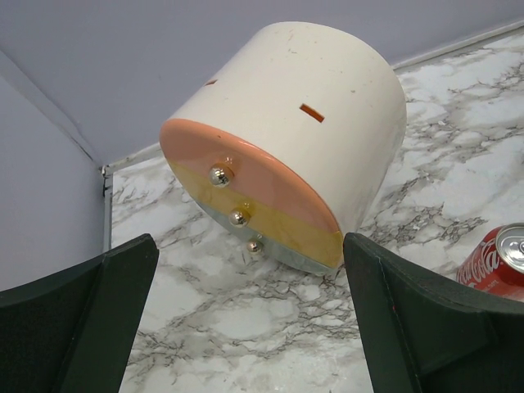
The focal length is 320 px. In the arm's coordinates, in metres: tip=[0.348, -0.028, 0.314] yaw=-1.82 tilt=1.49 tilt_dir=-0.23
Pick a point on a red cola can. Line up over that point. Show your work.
Red cola can: pixel (492, 269)
Where the gripper would land: (308, 354)
Offset right in the image ≈ 0.191 m
Offset up in the image ≈ 0.050 m
Image right, in the arm's axes = (cos(yaw), sin(yaw)) = (cos(-1.82), sin(-1.82)) = (-0.247, -0.969)
Image up, in the arm's axes = (-sin(yaw), cos(yaw)) = (0.969, -0.247)
Move = offset right × image right + offset up × image up = 0.191 × (-0.247, -0.969) + 0.050 × (0.969, -0.247) = (0.001, -0.197) m
Goal = tip + move = (0.348, -0.028) + (0.001, -0.197) = (0.349, -0.225) m
Length of the move = √(0.001² + (-0.197)²) = 0.197 m
Lined up to begin with (within 0.02 m)? 0.197 ≥ 0.02, so no
